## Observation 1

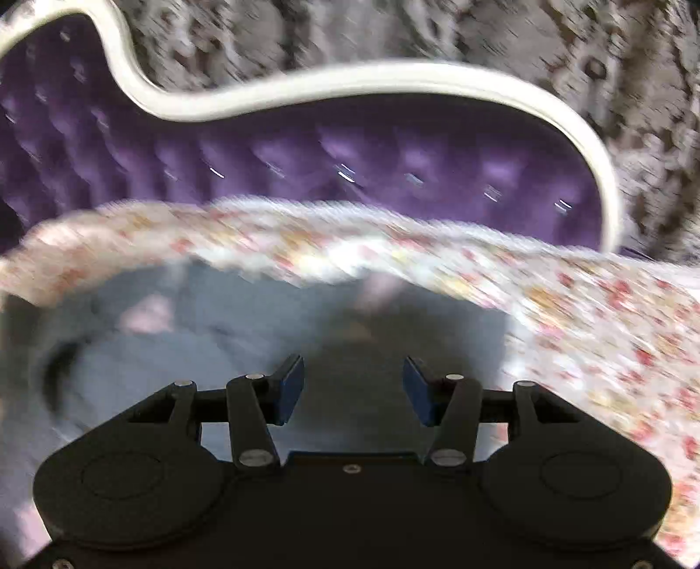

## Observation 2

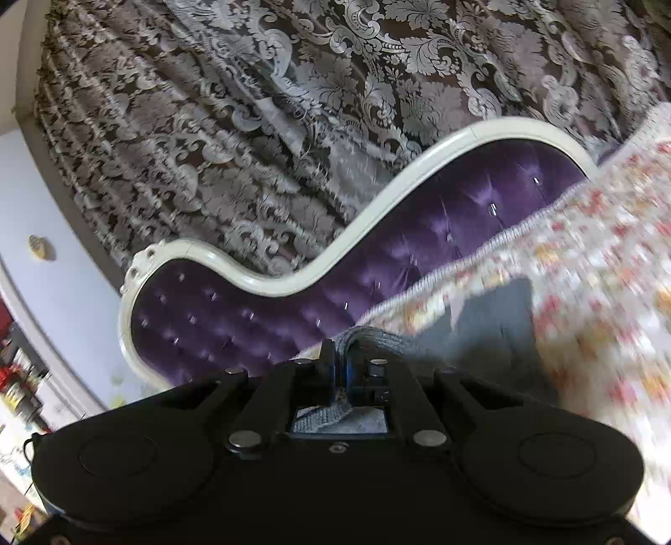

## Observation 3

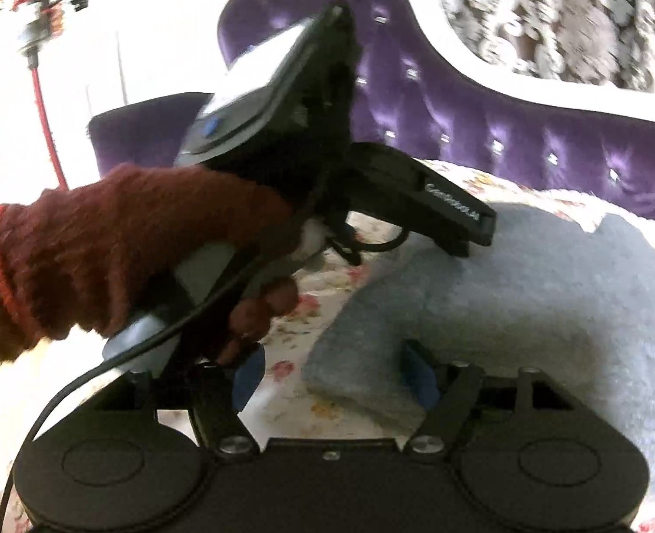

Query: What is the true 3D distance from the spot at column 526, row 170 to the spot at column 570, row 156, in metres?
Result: 0.073
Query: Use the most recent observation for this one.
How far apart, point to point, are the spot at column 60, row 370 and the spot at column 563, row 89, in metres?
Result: 0.680
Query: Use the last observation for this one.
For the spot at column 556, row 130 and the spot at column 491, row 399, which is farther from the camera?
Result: spot at column 556, row 130
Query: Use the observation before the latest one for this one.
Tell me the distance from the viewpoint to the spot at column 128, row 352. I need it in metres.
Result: 0.761
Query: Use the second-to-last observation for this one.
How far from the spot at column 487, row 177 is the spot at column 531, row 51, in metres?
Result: 0.246
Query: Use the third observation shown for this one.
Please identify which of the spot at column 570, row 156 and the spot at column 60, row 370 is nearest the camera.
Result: spot at column 60, row 370
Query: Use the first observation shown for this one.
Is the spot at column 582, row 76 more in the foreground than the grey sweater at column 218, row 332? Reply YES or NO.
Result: NO.
